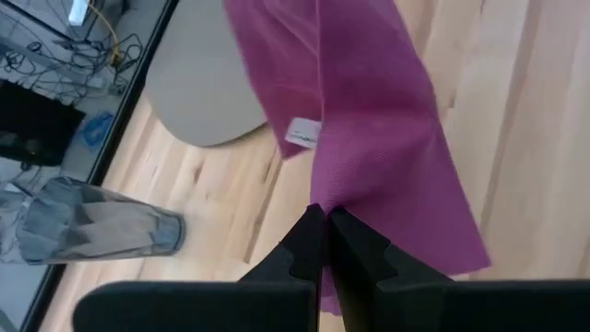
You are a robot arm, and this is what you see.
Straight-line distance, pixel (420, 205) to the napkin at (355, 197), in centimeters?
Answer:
2.9
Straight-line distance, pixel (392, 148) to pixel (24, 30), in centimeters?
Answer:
330.2
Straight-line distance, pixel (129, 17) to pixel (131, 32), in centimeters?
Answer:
21.4
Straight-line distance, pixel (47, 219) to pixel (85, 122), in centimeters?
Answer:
244.6
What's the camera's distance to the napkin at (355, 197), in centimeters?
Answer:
10.1
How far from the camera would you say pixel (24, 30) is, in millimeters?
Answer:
2334
